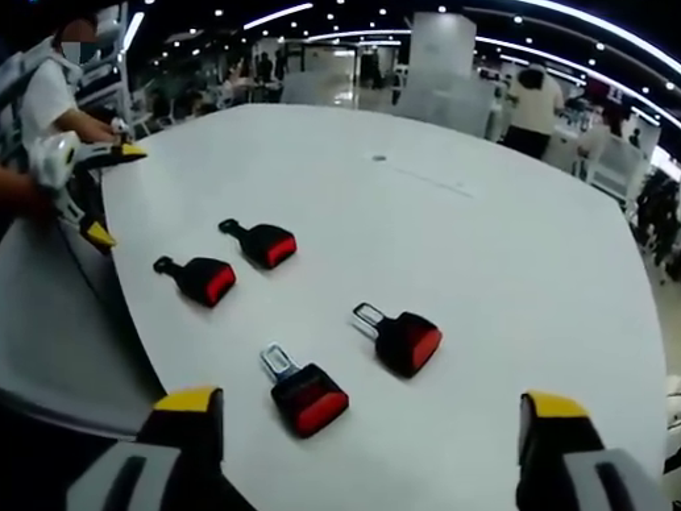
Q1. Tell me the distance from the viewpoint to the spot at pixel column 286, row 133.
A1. 90.3 cm

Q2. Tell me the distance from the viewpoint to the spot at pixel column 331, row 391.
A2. 19.5 cm

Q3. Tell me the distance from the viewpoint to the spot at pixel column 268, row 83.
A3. 421.7 cm

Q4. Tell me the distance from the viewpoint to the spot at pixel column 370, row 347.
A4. 25.5 cm

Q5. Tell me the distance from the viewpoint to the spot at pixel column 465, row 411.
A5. 19.5 cm

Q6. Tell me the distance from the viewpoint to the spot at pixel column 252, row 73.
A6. 412.6 cm

